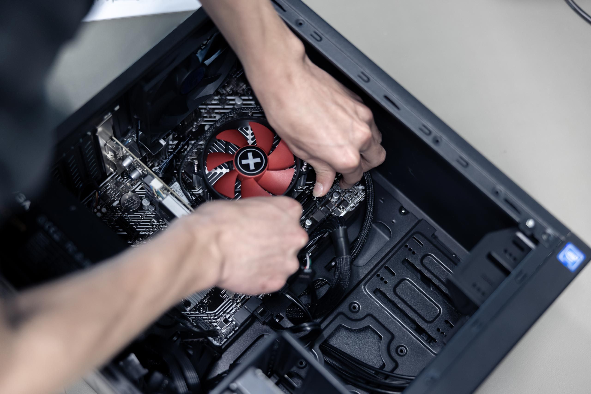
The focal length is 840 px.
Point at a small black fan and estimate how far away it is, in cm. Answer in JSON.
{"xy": [182, 87], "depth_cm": 79.7}
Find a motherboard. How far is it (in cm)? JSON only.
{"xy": [185, 191], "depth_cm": 81.7}
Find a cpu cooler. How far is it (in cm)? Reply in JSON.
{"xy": [247, 160], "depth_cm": 81.5}
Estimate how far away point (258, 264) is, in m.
0.712
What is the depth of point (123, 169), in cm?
80.0
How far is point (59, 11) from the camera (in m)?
0.733
